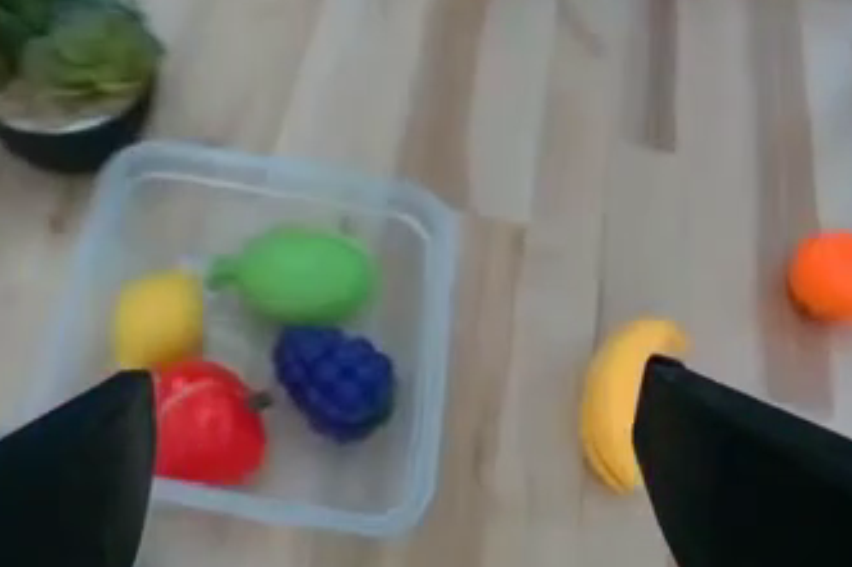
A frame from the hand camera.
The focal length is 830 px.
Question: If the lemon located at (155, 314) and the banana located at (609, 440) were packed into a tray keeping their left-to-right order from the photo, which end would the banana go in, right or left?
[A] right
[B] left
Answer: [A]

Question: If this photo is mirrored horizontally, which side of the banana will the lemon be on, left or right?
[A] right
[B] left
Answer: [A]

